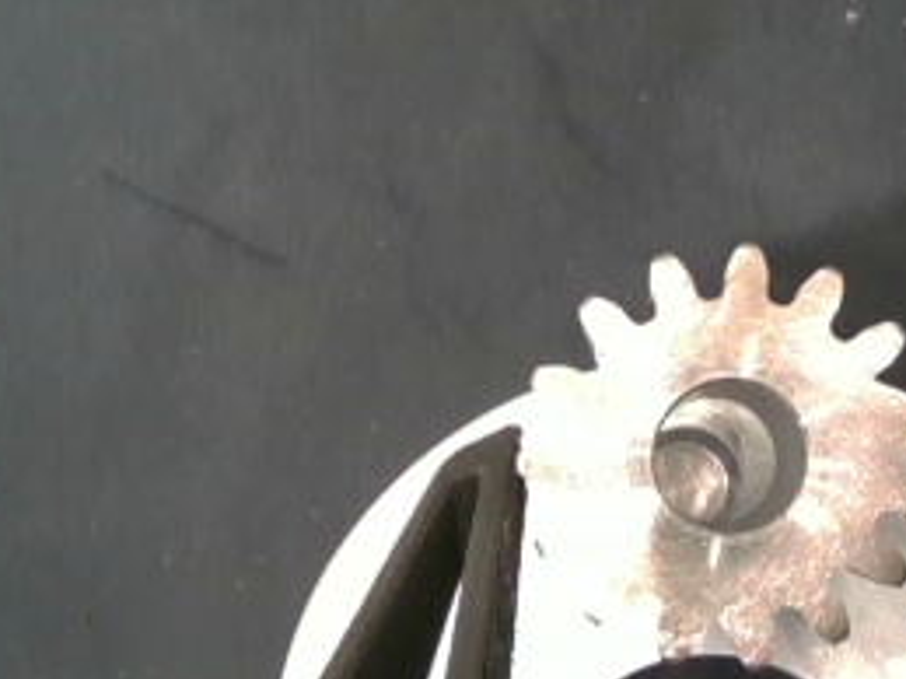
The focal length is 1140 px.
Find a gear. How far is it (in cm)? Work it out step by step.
Position in the image: (736, 439)
Edges: (599, 299), (865, 577)
Apparent span = √((865 - 599)² + (577 - 299)²) = 385 px
Actual span ≈ 4.0 cm
Depth = focal length · actual span / apparent span = 1140 · 4.0 / 385 = 11.8 cm
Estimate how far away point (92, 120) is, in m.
0.171
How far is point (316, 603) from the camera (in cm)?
17.4
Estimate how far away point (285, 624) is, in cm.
18.0
